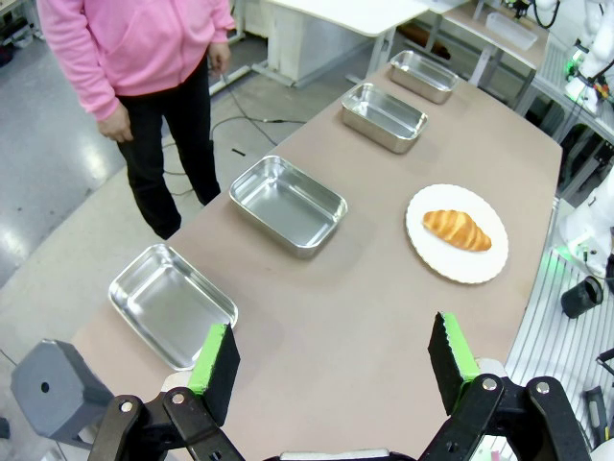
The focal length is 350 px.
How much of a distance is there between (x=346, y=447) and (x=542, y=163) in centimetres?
87.2

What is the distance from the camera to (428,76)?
919 millimetres

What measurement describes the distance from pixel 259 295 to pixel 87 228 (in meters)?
1.504

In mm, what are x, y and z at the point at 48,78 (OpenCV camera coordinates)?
(-2263, -1377, 2213)

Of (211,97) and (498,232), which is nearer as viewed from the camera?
(498,232)

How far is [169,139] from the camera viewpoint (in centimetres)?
191.6

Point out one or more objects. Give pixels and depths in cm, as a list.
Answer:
- white plate (480, 271): 59.0 cm
- croissant (458, 229): 60.4 cm

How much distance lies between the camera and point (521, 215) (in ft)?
2.281

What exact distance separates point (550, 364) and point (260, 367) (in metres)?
0.696

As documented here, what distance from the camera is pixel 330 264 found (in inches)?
23.06

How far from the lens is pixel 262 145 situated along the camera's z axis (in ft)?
6.349

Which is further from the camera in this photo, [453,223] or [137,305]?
[453,223]

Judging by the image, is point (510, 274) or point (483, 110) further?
point (483, 110)

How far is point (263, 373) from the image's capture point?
48.1 cm

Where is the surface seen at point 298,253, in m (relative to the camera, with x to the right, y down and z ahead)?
(-0.013, 0.028, 0.561)

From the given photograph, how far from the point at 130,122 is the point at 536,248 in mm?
1106

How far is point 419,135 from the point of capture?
2.573 feet

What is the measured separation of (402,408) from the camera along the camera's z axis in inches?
18.52
